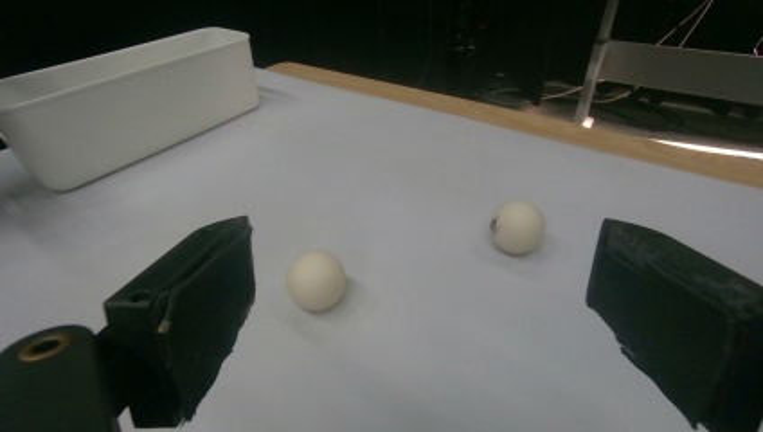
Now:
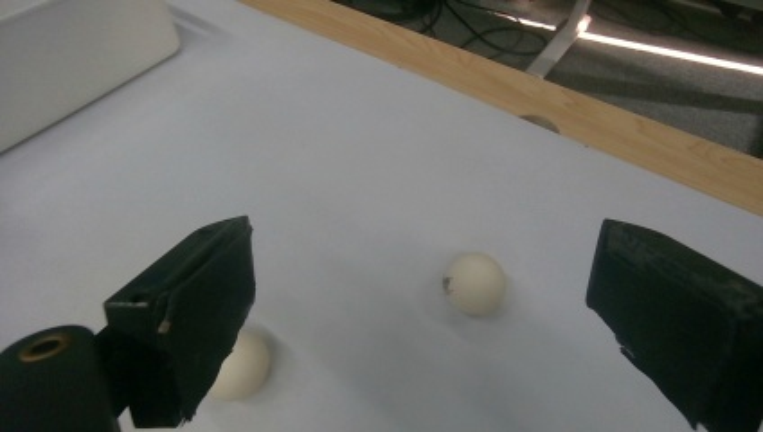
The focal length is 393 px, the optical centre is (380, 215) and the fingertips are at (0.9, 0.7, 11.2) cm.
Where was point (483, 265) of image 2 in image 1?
[524, 209]
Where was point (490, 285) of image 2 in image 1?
[531, 225]
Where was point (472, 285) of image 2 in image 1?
[515, 225]
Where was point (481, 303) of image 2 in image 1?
[522, 242]
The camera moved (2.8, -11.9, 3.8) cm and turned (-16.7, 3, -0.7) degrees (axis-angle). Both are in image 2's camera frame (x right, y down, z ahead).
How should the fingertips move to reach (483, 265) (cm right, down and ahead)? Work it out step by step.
In image 1: (524, 209)
Lens distortion: small
With the camera's turn undone = (524, 209) rotated by (16.7, -3, 0.7) degrees = (508, 93)
Parallax in y = 93 - 265 = -172 px
Pixels from centre = 93 - 215 = -122 px
Depth = (focal length * move down - pixels from centre * move ahead) / parallax = (393 * (-11.9) - (-122) * 3.8) / (-172) = (-4676.7 - (-463.6)) / (-172) = -4213.1 / (-172) = 24.5 cm
Right of the camera = (x - centre x) * depth / focal length = (483 - 380) * 24.5 / 393 = 6.4 cm
Down from the camera = (y - centre y) * depth / focal length = (265 - 215) * 24.5 / 393 = 3.1 cm
From the fingertips = (right, down, depth) - fingertips = (6.4, 3.1, 24.5) - (0.9, 0.7, 11.2) = (5.5, 2.4, 13.3) cm
Between the fingers? no
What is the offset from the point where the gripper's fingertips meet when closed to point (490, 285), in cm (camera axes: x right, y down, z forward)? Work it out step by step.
In image 1: (531, 225)
Lens distortion: small
With the camera's turn undone = (531, 225) rotated by (16.7, -3, 0.7) degrees = (513, 111)
Parallax in y = 111 - 285 = -174 px
Pixels from centre = 111 - 215 = -104 px
Depth = (focal length * move down - pixels from centre * move ahead) / parallax = (393 * (-11.9) - (-104) * 3.8) / (-174) = (-4676.7 - (-395.2)) / (-174) = -4281.5 / (-174) = 24.6 cm
Right of the camera = (x - centre x) * depth / focal length = (490 - 380) * 24.6 / 393 = 6.9 cm
Down from the camera = (y - centre y) * depth / focal length = (285 - 215) * 24.6 / 393 = 4.4 cm
From the fingertips = (right, down, depth) - fingertips = (6.9, 4.4, 24.6) - (0.9, 0.7, 11.2) = (6.0, 3.7, 13.4) cm
Between the fingers? no
